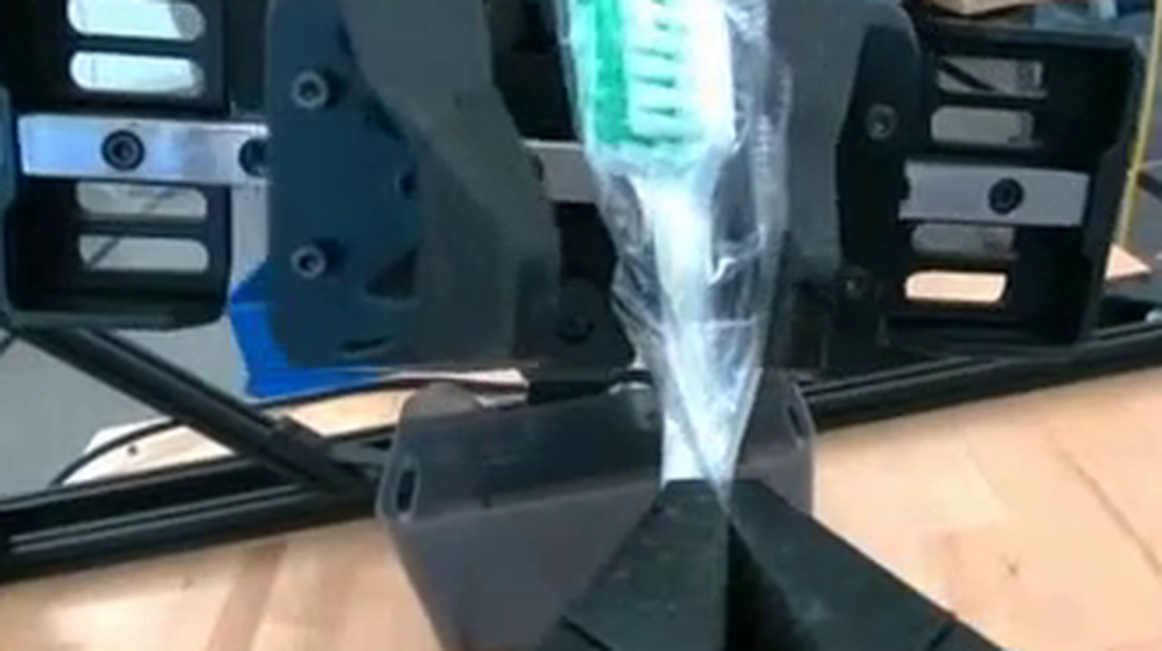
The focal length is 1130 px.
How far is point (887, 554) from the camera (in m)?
0.531
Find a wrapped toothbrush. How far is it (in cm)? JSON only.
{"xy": [656, 117], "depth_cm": 10.7}
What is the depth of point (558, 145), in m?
0.168
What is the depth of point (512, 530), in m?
0.478
